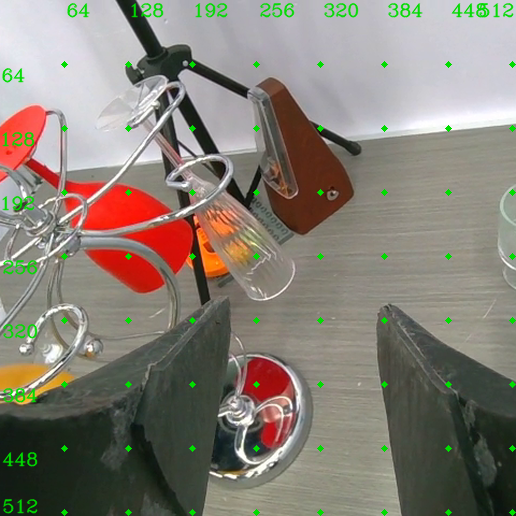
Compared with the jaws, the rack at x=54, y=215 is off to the left.
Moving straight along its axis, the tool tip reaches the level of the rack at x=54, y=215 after 11.4 centimetres.
